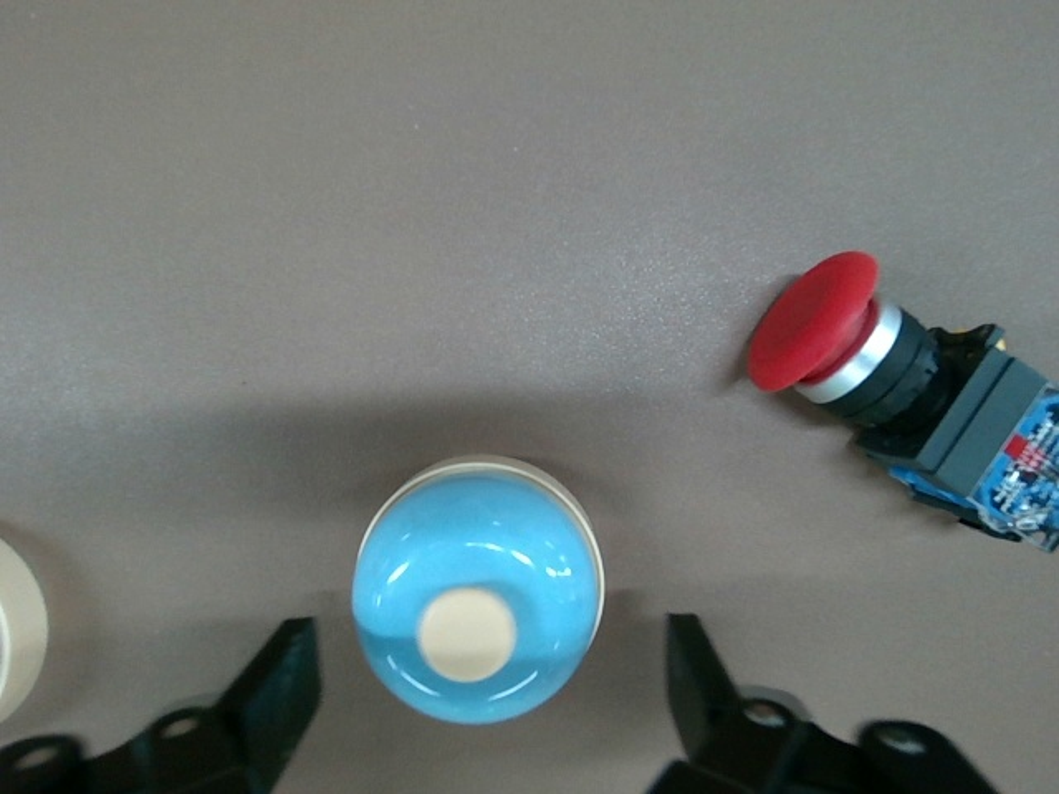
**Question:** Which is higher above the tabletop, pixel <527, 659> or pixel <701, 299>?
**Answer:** pixel <527, 659>

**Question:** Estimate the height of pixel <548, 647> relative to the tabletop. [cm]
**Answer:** 3.3 cm

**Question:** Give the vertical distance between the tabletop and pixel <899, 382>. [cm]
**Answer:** 3.2 cm

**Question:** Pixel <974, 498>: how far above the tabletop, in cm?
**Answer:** 2.9 cm

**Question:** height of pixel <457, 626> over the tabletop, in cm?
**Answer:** 3.6 cm

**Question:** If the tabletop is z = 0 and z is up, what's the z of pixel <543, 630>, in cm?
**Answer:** 3.4 cm

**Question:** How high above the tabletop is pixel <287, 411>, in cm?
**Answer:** 0.0 cm

